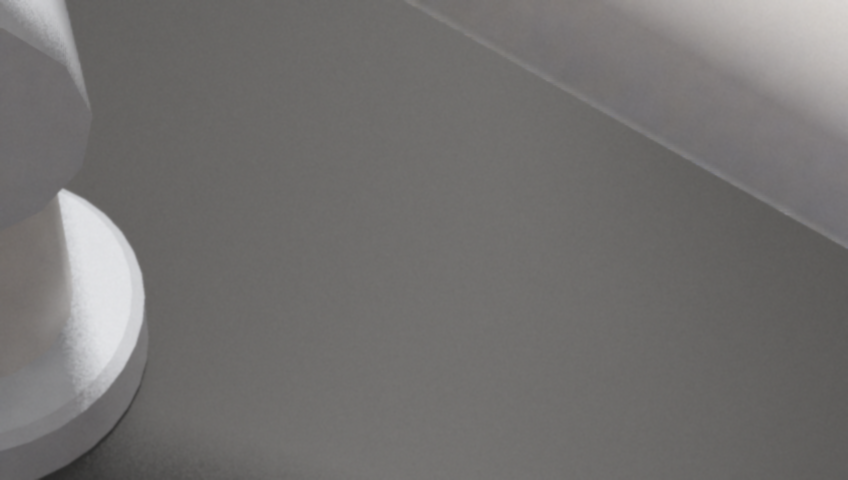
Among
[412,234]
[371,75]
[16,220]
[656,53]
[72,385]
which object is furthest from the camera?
[371,75]

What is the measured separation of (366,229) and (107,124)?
117 mm

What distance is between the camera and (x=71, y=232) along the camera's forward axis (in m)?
0.46

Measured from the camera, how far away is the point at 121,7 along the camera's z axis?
1.876 ft

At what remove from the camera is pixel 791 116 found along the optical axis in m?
0.18

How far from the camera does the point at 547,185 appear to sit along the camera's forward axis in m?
0.54

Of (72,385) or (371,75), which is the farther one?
(371,75)

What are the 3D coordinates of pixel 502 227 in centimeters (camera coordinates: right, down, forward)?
(3.2, -0.5, 52.7)

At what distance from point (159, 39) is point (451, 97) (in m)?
0.13

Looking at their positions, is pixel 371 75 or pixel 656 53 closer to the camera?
pixel 656 53

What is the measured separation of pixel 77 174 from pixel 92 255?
7.3 cm

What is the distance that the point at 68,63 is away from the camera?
304mm

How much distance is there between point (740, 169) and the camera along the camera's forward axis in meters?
0.19

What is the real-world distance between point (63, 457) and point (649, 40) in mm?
318

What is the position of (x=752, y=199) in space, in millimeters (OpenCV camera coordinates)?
(140, -17, 552)

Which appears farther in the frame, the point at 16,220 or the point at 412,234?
the point at 412,234

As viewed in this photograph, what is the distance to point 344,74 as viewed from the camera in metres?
0.56

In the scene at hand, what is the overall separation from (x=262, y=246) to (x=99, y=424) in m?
0.10

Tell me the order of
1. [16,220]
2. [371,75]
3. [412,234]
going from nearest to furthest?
1. [16,220]
2. [412,234]
3. [371,75]

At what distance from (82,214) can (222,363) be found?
74mm

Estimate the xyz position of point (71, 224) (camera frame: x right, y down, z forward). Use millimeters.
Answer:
(-125, -6, 460)

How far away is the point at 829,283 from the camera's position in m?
0.53

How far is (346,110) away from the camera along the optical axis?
0.55 meters
